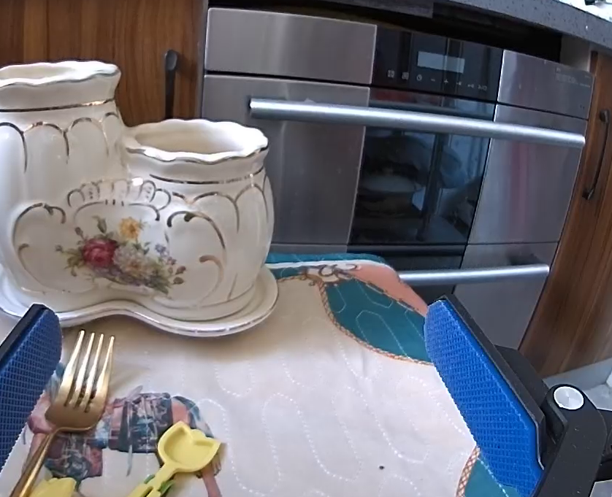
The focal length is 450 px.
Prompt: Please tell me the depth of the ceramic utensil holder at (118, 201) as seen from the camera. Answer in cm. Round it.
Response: approx. 21 cm

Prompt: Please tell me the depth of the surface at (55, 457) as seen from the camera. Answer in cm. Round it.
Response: approx. 16 cm

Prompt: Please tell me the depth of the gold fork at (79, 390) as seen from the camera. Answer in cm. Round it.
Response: approx. 20 cm

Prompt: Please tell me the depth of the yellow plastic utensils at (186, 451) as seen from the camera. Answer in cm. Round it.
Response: approx. 18 cm

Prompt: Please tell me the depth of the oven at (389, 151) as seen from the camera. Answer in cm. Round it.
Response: approx. 56 cm

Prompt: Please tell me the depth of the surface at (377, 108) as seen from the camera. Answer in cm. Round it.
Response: approx. 49 cm

